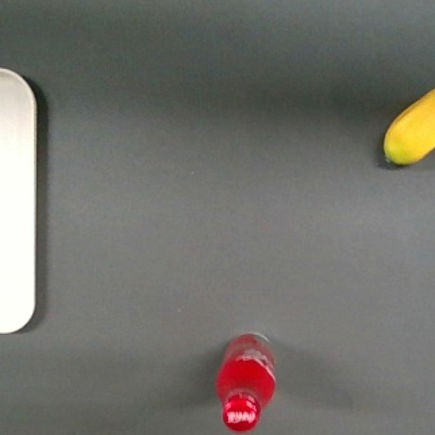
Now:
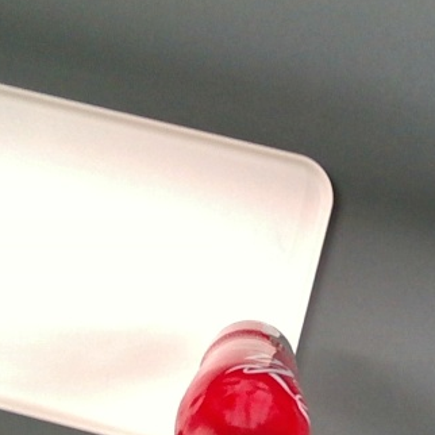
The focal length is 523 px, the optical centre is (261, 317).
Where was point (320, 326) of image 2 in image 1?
[54, 208]
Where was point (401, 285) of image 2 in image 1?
[110, 163]
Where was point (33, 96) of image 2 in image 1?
out of view
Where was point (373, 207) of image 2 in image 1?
[73, 102]
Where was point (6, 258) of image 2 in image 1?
out of view
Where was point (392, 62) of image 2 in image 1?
out of view
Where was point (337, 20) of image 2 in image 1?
out of view
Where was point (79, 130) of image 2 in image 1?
out of view
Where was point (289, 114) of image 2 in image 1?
out of view
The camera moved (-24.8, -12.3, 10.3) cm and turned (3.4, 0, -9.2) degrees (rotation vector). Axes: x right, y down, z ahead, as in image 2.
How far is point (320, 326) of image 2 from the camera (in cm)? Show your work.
Match in image 1: (54, 208)
Lens distortion: small
Corrected for the turn = (54, 208) rotated by (-3.4, 0, 9.2) degrees = (74, 209)
Shift in x = 74 - 320 = -246 px
Pixels from centre = 74 - 261 = -187 px
Depth = (focal length * move right - pixels from centre * move ahead) / shift = (523 * (-24.8) - (-187) * 10.3) / (-246) = (-12970.4 - (-1926.1)) / (-246) = -11044.3 / (-246) = 44.9 cm
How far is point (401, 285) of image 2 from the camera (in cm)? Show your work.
Match in image 1: (110, 163)
Lens distortion: small
Corrected for the turn = (110, 163) rotated by (-3.4, 0, 9.2) degrees = (136, 174)
Shift in x = 136 - 401 = -265 px
Pixels from centre = 136 - 261 = -125 px
Depth = (focal length * move right - pixels from centre * move ahead) / shift = (523 * (-24.8) - (-125) * 10.3) / (-265) = (-12970.4 - (-1287.5)) / (-265) = -11682.9 / (-265) = 44.1 cm
